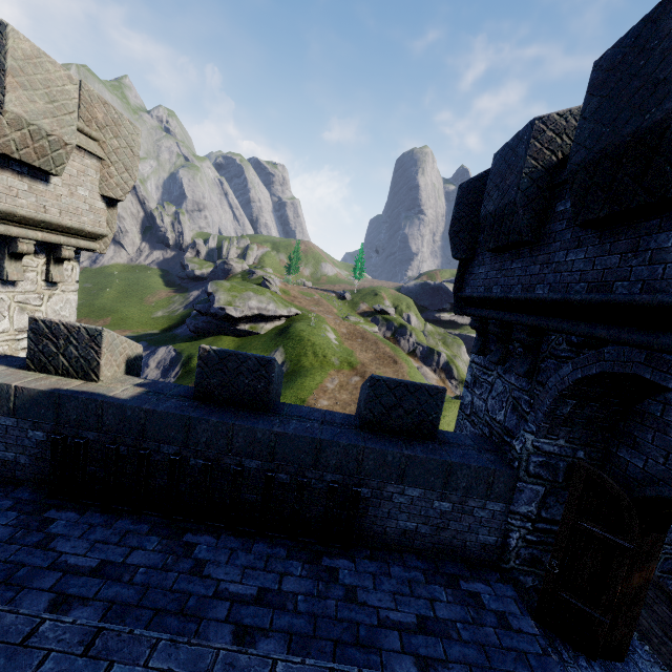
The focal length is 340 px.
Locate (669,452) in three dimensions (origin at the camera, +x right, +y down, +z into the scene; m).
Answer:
(4.19, 1.46, 4.22)

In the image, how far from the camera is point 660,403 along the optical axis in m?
4.44

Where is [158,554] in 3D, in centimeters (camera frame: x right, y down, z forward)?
(-247, 304, 466)

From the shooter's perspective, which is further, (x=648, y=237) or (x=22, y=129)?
(x=22, y=129)

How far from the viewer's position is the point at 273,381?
5883mm

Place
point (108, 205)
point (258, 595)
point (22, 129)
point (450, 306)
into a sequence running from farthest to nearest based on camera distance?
point (450, 306) > point (108, 205) > point (22, 129) > point (258, 595)

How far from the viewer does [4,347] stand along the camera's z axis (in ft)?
22.3

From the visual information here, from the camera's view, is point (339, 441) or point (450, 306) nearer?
point (339, 441)

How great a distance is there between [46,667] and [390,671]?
3256 millimetres

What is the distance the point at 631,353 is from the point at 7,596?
7.50 metres

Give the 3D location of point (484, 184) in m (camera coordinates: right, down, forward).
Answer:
(3.42, -3.50, 7.74)

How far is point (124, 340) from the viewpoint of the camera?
20.9ft

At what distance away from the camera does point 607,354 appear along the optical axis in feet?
13.3

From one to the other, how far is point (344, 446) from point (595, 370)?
3.55m

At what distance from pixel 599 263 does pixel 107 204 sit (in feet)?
32.7

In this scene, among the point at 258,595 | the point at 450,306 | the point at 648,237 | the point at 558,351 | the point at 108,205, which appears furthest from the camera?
the point at 450,306

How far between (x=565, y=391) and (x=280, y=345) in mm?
38764

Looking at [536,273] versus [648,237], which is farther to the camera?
[536,273]

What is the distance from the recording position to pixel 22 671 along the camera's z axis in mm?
2344

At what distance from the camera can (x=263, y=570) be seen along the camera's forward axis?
15.5ft

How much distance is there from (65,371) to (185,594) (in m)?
4.25

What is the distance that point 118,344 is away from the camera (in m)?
6.21

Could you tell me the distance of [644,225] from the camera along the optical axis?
11.1ft
